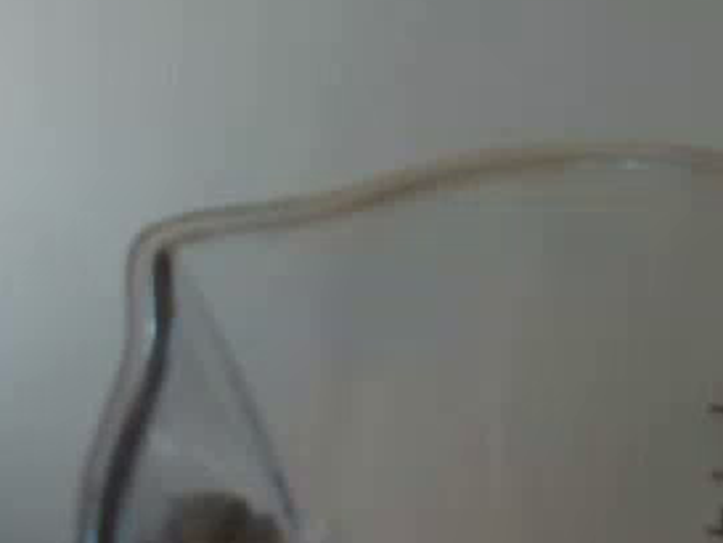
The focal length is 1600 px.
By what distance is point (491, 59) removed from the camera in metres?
0.981

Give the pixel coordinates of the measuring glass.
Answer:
[602, 478]

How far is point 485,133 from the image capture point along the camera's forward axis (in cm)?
100.7

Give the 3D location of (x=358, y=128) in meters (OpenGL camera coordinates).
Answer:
(-0.002, 0.090, -1.016)

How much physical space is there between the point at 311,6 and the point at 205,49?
6.9 centimetres

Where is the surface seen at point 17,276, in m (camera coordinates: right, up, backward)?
(-0.218, -0.003, -1.063)

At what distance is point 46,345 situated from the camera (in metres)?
1.093

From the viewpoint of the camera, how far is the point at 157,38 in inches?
38.67

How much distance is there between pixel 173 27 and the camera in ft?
3.214

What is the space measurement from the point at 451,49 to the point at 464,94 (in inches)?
1.22

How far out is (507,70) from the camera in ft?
3.225

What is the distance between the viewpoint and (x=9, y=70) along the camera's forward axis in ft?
3.234

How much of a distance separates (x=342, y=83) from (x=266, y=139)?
62mm

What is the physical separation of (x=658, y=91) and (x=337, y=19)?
0.202 metres

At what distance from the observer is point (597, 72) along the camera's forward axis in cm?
98.0
